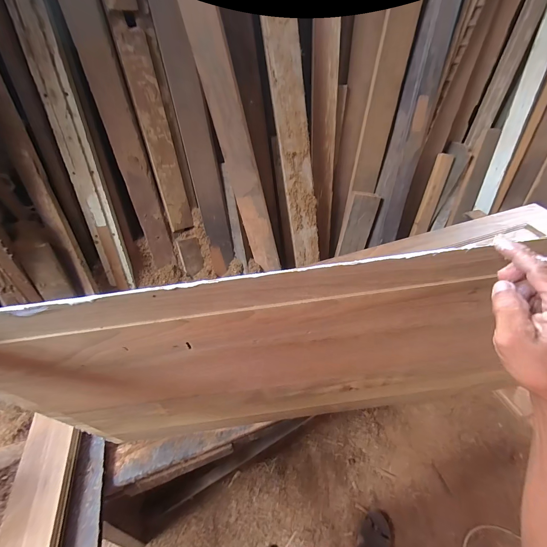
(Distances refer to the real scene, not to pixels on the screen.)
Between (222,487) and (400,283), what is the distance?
1.221 m

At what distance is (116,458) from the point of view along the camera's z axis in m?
0.678

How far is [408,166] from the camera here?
1.187 metres

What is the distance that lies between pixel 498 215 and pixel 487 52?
2.246ft

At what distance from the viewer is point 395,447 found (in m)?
1.214

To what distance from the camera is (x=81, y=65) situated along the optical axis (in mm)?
929

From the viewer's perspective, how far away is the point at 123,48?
0.918 m

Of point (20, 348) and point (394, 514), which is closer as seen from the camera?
point (20, 348)

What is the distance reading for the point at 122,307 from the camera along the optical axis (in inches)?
11.95

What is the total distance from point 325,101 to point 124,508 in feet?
5.499

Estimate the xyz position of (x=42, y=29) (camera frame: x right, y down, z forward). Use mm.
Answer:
(-738, -778, 875)

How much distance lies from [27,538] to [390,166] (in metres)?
1.538

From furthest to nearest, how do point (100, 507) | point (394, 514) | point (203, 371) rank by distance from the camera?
point (394, 514) > point (100, 507) > point (203, 371)

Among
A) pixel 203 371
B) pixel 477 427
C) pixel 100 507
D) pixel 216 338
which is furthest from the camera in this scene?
pixel 477 427

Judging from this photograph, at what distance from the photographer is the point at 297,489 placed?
1.133m

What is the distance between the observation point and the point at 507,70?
118.1 cm

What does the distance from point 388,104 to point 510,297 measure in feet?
3.724

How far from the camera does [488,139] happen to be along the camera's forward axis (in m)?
1.299

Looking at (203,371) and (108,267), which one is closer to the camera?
(203,371)

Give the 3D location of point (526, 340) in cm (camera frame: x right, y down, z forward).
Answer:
(22.4, 6.0, 24.3)

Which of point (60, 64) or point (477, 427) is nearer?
point (60, 64)

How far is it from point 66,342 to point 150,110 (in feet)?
3.230

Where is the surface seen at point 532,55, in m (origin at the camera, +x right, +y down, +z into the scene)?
(1.072, -0.903, 1.135)
